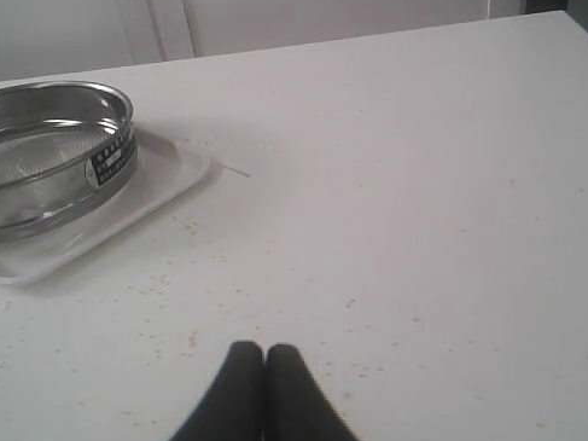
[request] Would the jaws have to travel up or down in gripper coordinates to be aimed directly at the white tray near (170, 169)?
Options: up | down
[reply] down
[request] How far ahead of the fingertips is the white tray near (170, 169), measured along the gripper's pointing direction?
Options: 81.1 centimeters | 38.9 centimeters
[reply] 38.9 centimeters
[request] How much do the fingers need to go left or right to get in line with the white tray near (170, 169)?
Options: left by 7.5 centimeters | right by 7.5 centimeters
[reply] left by 7.5 centimeters
